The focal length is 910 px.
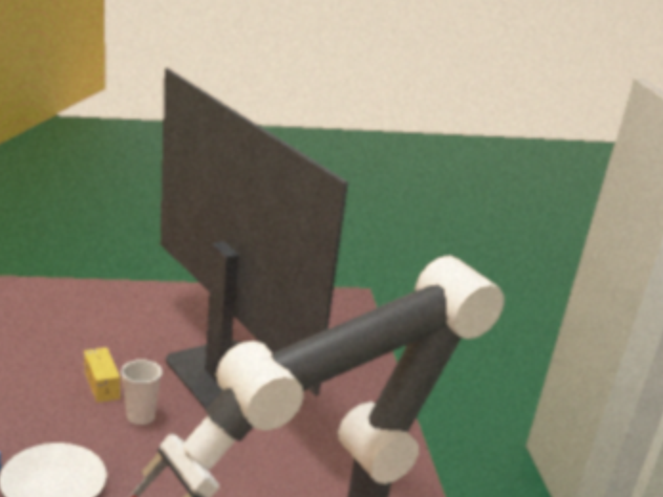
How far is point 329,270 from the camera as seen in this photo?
1.372 meters

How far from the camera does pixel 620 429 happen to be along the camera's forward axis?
224.5 centimetres

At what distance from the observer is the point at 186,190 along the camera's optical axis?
1.742 metres

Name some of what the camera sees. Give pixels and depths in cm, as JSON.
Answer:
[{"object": "monitor", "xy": [245, 230], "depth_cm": 157.1}, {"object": "box", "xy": [102, 375], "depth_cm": 161.2}]

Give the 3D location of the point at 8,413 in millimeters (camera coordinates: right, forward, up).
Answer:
(-573, 1559, -292)

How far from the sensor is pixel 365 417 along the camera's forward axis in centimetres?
128.8

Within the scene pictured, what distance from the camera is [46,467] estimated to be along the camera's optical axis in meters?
1.439

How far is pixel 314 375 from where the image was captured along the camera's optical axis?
1.149 m

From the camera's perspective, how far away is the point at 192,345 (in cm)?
183.6

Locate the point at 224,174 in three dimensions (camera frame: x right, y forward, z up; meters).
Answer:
(-0.187, 1.602, 0.127)

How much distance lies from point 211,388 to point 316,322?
36.1 cm

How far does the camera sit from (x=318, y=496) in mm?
1471
